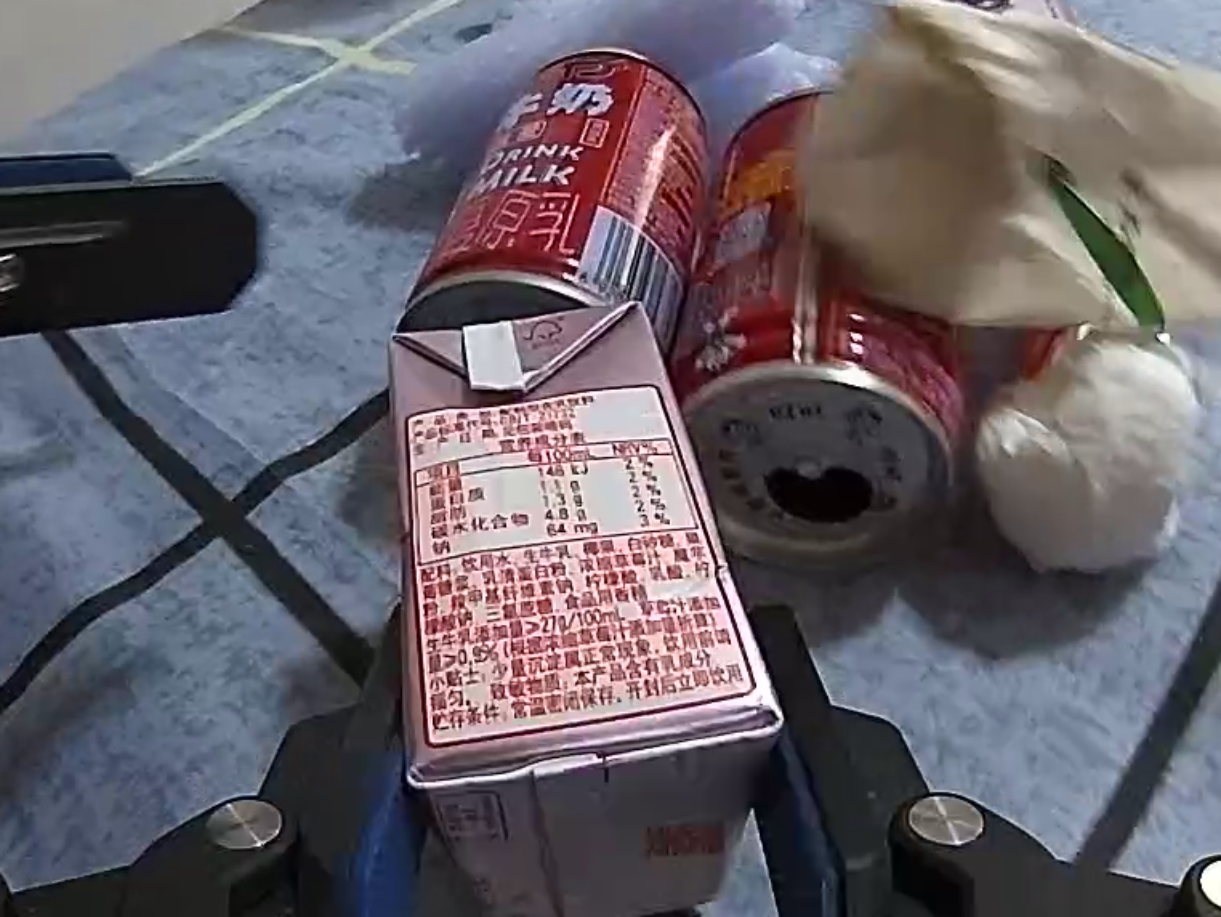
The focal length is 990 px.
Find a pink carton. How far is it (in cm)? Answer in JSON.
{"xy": [593, 720], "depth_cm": 9.1}
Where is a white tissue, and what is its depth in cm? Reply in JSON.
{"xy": [1083, 452], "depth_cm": 13.7}
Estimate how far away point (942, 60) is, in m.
0.135
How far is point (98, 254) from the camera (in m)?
0.112
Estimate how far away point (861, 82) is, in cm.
14.3
